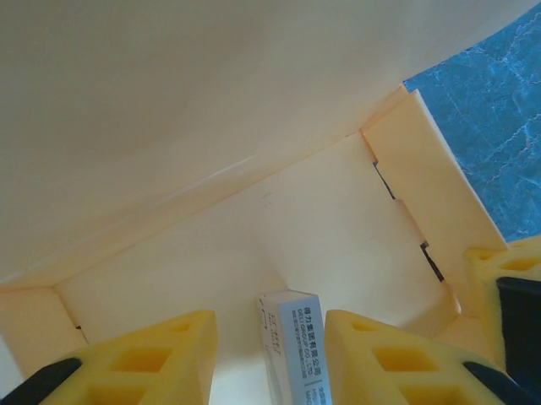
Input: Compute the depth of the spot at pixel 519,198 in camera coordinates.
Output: About 7 in.
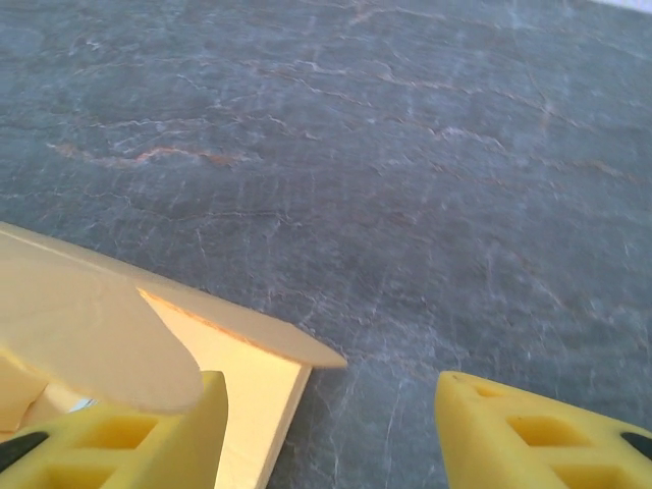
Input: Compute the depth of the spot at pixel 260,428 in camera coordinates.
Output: About 8 in.
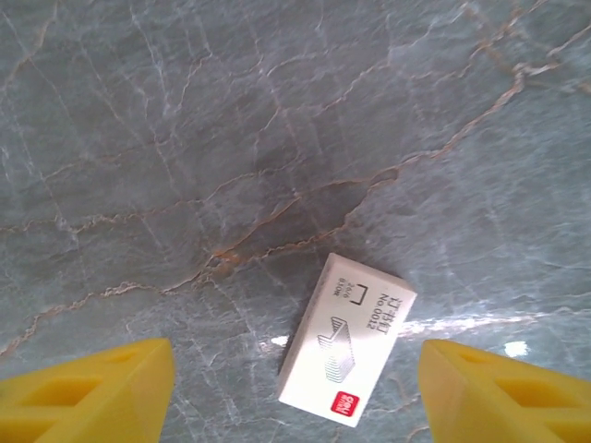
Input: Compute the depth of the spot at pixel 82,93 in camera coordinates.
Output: About 5 in.
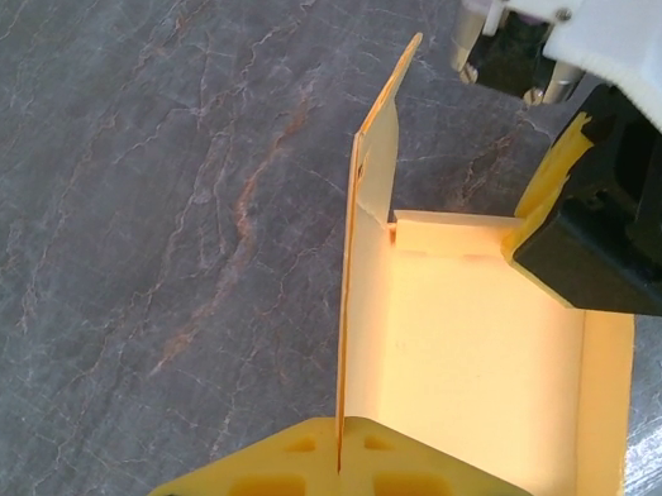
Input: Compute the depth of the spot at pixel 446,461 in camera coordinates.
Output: About 3 in.
